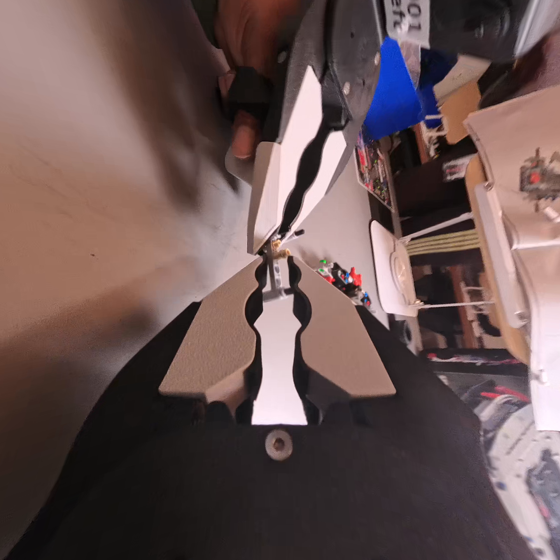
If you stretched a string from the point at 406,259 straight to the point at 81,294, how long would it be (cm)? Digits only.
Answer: 58.3
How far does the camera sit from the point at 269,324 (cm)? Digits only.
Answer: 19.5
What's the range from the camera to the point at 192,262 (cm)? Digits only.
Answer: 15.5
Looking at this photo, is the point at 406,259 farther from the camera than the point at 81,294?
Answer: yes
